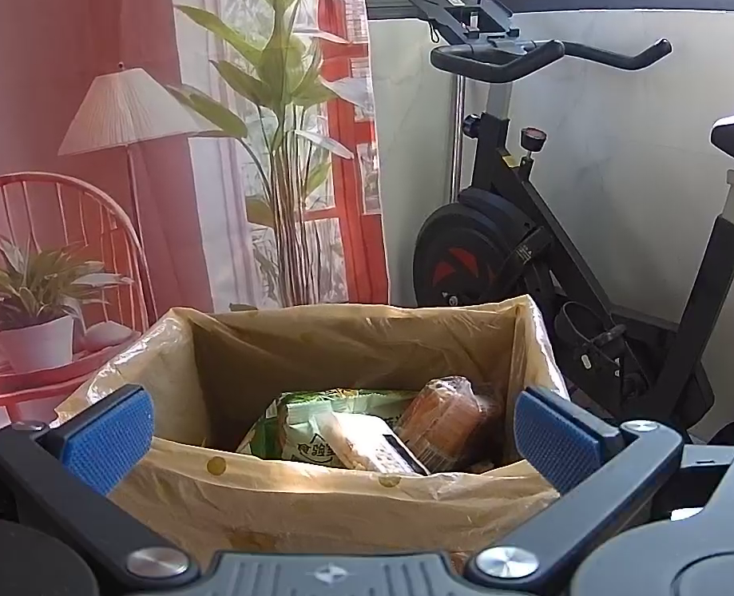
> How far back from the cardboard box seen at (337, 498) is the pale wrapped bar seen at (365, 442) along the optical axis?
approx. 8 cm
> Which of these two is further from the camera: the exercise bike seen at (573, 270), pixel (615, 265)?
pixel (615, 265)
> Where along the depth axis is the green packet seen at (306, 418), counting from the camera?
approx. 39 cm
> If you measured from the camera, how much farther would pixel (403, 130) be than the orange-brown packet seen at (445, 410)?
approx. 117 cm
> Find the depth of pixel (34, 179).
approx. 80 cm
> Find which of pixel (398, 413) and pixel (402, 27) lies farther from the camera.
pixel (402, 27)
